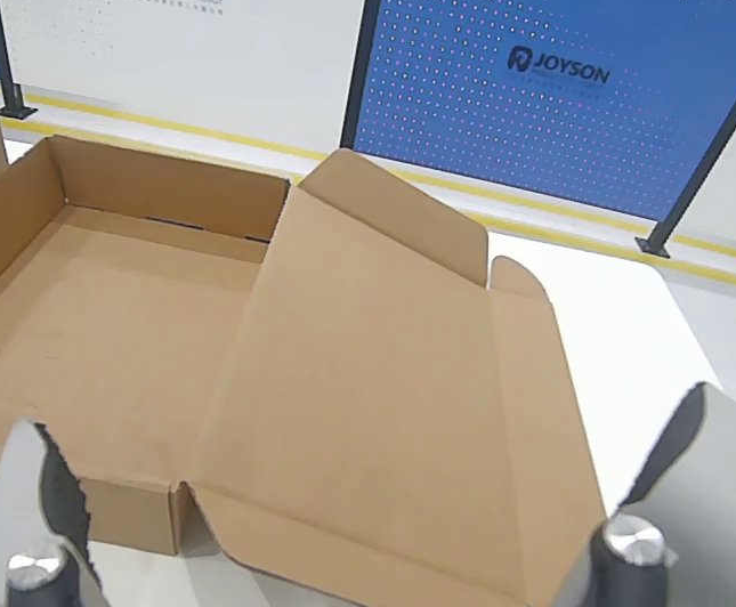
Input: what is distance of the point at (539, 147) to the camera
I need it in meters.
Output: I'd estimate 2.432m.
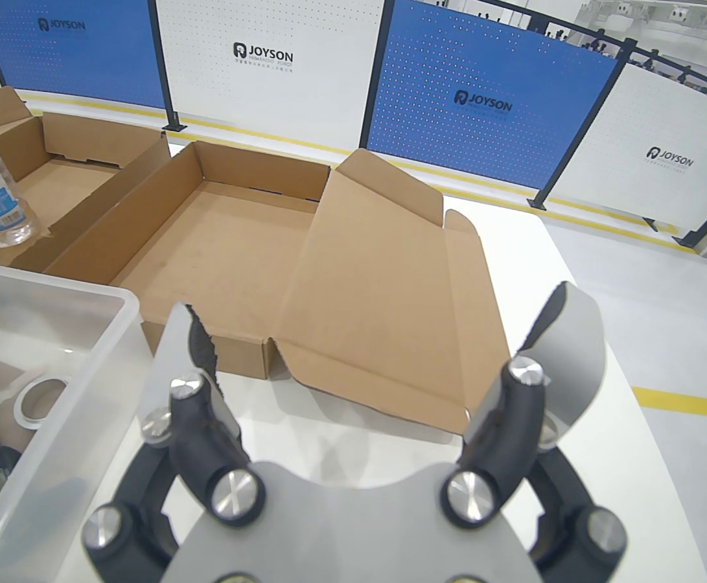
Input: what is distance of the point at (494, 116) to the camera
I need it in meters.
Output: I'd estimate 2.052m.
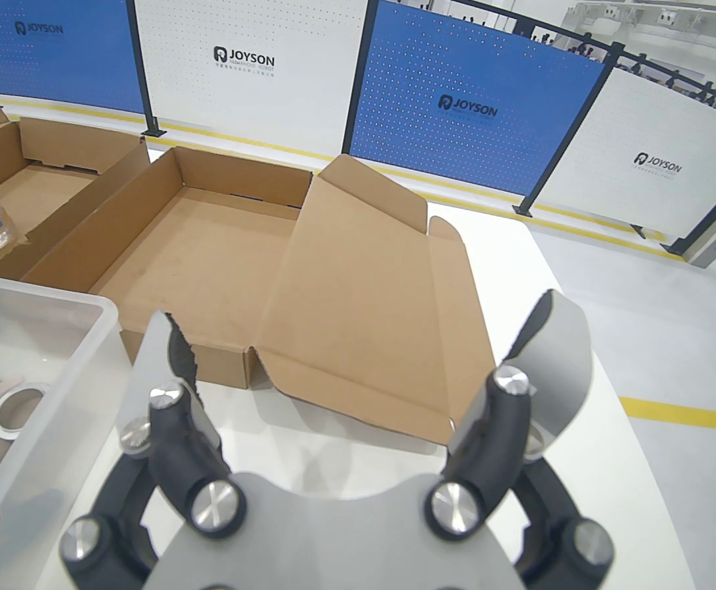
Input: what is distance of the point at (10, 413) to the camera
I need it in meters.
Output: I'd estimate 0.221m.
